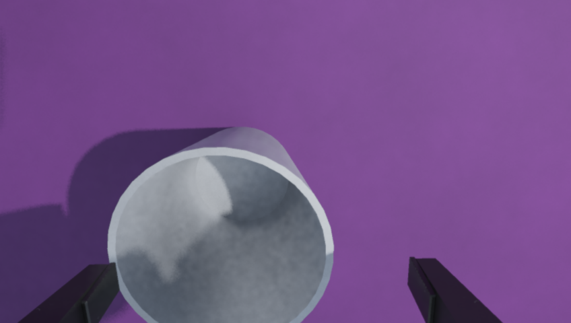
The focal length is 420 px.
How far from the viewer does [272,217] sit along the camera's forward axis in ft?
0.840

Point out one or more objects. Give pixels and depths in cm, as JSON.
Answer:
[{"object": "cup", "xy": [222, 235], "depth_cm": 24.6}]

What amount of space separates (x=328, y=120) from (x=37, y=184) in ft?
0.595

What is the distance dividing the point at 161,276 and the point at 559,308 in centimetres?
26.6

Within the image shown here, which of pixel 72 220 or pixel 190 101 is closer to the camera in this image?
pixel 190 101

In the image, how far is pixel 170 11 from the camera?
0.231 metres

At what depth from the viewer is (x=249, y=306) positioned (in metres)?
0.197

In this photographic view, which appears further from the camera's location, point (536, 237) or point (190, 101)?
point (536, 237)

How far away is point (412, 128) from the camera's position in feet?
0.826

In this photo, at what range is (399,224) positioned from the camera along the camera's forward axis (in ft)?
0.885

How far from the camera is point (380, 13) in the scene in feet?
0.763

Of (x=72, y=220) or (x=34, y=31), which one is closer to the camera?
(x=34, y=31)

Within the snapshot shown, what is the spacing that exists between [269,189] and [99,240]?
0.115m

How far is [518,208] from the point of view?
267 millimetres

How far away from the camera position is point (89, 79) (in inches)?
9.51

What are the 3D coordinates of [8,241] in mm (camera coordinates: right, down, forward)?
(-177, 51, 271)

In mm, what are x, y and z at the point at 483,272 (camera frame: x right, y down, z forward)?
(131, 74, 281)

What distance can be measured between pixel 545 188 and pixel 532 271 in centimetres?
5.8
